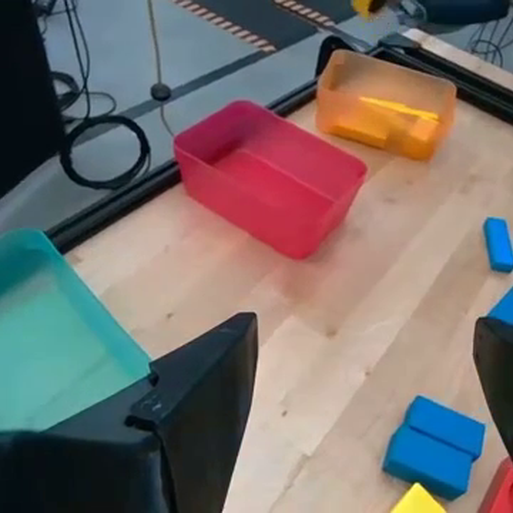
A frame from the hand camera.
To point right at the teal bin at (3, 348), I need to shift 27.1 cm to the left and 13.9 cm down.
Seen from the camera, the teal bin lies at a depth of 37.3 cm.
